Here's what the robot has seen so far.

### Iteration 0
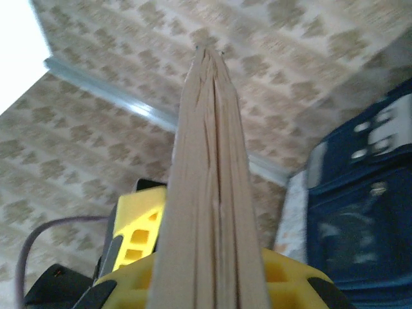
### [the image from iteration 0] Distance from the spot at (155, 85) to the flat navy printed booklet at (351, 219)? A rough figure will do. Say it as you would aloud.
Twenty-six inches.

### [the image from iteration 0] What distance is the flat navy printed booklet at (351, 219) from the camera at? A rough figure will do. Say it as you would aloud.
Thirteen inches.


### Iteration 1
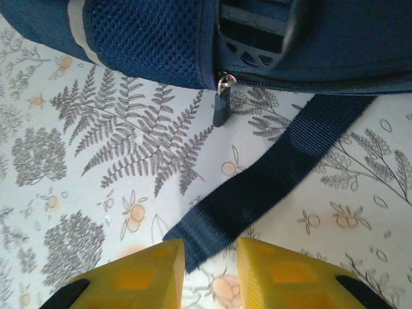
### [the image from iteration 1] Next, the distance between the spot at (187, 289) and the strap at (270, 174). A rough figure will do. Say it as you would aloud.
Three inches.

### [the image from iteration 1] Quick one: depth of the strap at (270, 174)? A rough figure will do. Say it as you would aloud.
Five inches.


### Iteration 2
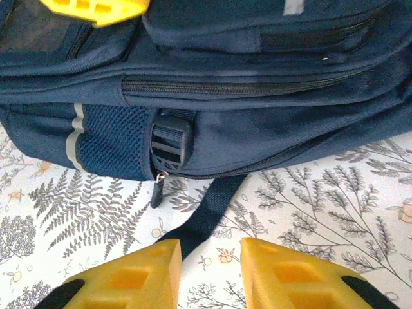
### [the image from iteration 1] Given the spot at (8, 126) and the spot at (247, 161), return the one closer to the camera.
The spot at (247, 161).

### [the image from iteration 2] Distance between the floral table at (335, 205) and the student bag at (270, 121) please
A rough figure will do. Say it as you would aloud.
Three inches.


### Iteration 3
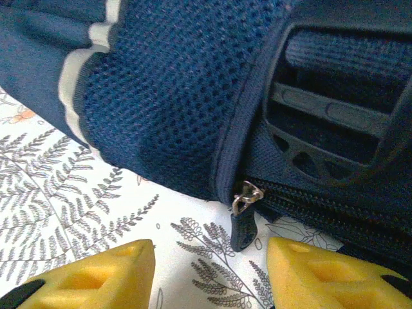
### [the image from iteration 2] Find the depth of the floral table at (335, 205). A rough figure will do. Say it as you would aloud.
Seven inches.

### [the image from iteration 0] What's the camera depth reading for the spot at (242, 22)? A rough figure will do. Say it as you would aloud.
Twenty-one inches.


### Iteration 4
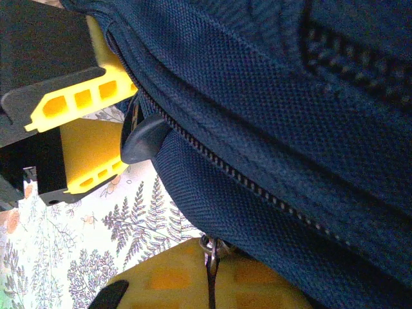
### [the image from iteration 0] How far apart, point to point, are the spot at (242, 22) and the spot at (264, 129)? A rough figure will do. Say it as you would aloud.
Thirteen inches.

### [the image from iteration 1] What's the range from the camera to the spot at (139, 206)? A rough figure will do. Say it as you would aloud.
Six inches.

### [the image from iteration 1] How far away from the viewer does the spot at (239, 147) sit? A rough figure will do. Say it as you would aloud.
Six inches.

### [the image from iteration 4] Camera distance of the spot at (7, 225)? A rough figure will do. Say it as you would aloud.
Twelve inches.

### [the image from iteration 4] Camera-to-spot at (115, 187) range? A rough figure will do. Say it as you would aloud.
Nine inches.

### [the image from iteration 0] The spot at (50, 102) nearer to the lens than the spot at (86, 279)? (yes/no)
No.

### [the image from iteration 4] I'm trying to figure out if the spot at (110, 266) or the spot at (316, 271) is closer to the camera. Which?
The spot at (316, 271).

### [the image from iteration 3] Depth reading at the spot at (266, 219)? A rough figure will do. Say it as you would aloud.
Five inches.

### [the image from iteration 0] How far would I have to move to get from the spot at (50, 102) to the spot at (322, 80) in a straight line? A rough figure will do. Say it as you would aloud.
Thirty-three inches.

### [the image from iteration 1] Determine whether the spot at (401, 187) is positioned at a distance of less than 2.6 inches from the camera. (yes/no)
No.

